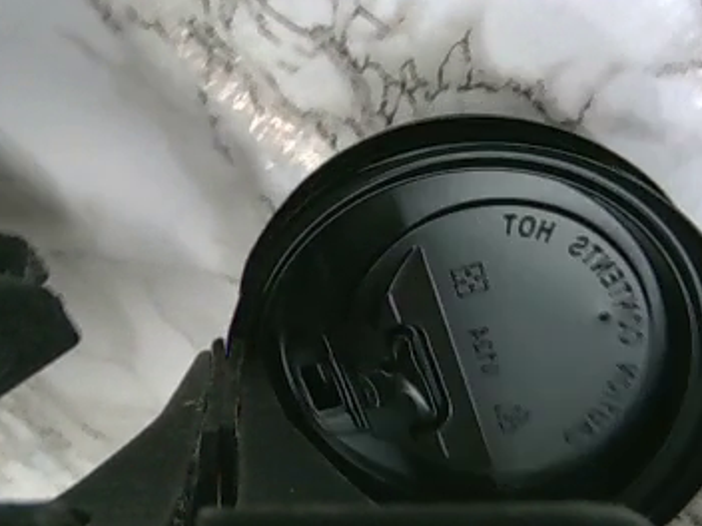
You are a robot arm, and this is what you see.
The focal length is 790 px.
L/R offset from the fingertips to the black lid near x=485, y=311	4.9 cm right.
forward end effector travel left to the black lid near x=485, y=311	1.0 cm.
